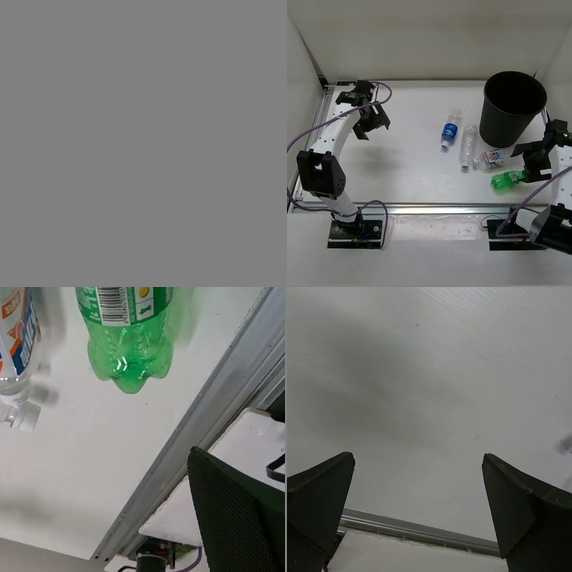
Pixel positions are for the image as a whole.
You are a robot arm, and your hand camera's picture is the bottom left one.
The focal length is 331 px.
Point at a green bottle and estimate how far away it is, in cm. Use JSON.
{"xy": [124, 290], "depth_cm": 17.5}
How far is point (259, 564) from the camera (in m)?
0.08
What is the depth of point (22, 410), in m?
0.33
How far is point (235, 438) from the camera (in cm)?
35.1
